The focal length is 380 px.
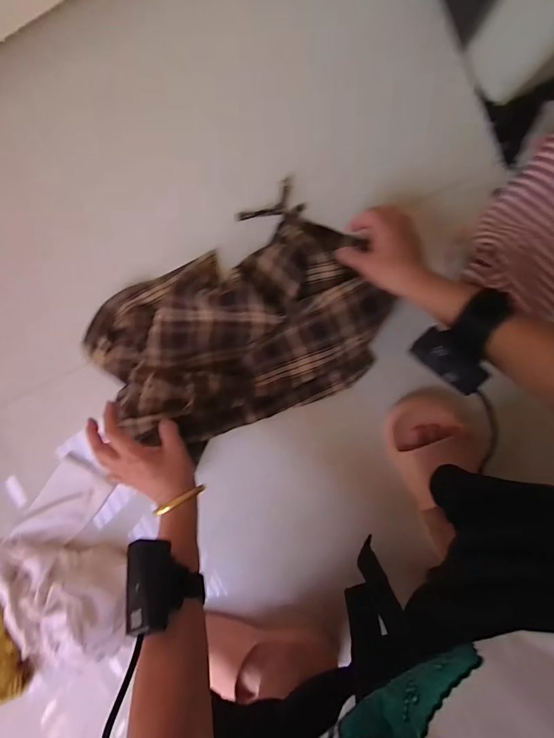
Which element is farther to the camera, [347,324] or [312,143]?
[312,143]

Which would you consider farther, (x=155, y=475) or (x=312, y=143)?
(x=312, y=143)

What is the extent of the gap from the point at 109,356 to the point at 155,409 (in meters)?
0.10

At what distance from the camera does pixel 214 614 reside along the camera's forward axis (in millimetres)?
546

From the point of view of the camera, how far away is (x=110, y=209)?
28.02 inches

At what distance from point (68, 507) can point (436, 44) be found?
871 millimetres

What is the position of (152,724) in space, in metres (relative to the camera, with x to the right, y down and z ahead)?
(-0.094, 0.267, 0.287)

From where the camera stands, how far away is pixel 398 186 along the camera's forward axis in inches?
24.54

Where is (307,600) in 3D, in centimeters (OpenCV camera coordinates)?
(4.5, 33.5, 55.1)

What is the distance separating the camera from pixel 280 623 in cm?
54.5

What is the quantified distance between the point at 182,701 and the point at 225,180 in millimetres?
783

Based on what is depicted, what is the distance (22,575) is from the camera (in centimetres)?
56.2

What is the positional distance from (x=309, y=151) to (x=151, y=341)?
47.4 centimetres

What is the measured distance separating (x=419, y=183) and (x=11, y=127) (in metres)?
0.64

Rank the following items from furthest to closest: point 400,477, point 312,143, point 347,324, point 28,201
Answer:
1. point 312,143
2. point 28,201
3. point 400,477
4. point 347,324

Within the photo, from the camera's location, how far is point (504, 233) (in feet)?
1.60

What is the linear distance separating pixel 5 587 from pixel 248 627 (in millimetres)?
364

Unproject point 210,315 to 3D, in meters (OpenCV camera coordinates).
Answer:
(-0.089, -0.071, 0.507)

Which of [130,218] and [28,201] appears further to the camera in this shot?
[130,218]

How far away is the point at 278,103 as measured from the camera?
27.35 inches

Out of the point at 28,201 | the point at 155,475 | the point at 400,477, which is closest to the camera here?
the point at 155,475

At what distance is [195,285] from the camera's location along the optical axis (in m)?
0.49

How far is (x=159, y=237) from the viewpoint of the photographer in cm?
76.2
